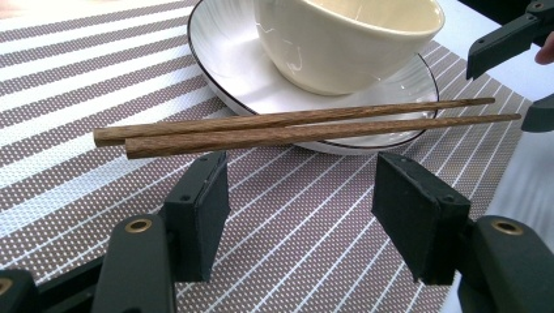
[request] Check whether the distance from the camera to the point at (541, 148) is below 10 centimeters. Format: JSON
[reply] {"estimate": false}
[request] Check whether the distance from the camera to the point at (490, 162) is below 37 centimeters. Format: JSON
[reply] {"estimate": true}
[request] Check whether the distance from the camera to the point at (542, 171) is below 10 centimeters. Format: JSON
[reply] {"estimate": false}
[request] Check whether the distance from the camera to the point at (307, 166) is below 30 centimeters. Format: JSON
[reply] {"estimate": true}
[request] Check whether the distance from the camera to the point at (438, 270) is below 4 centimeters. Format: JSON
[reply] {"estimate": false}
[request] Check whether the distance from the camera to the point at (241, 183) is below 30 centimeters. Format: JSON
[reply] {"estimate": true}
